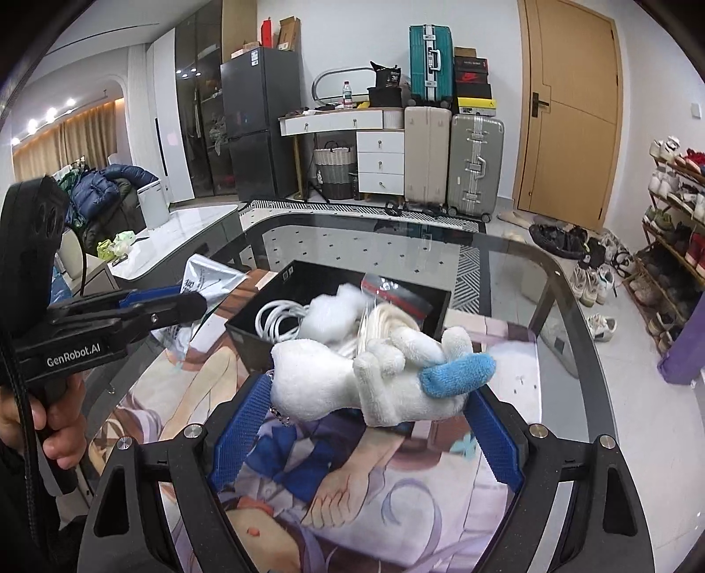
Need the farther of pixel (263, 494) and pixel (325, 154) from the camera. Format: JSON Answer: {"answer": "pixel (325, 154)"}
Does pixel (477, 103) appear deeper in the image than pixel (261, 482)? Format: JSON Answer: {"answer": true}
need distance pixel (325, 154) to pixel (477, 103)
Measure in inches. Format: JSON Answer: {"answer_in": 47}
I want the one farther from the camera, pixel (473, 516) or pixel (305, 204). Format: JSON Answer: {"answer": "pixel (305, 204)"}
Distance of pixel (580, 425) from the lens (inches)? Format: JSON Answer: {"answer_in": 8}
Could you tell me how far apart pixel (263, 494) and pixel (305, 204) really are (inches)? Format: JSON Answer: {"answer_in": 85}
